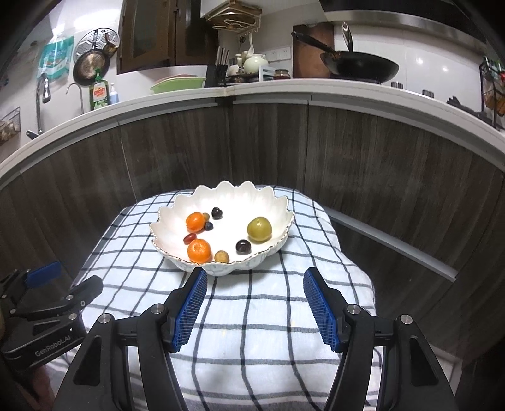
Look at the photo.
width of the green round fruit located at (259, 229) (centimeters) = 5
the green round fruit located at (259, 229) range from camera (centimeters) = 36
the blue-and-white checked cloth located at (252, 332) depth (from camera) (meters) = 0.23
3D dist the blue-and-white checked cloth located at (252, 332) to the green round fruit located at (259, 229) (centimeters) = 19
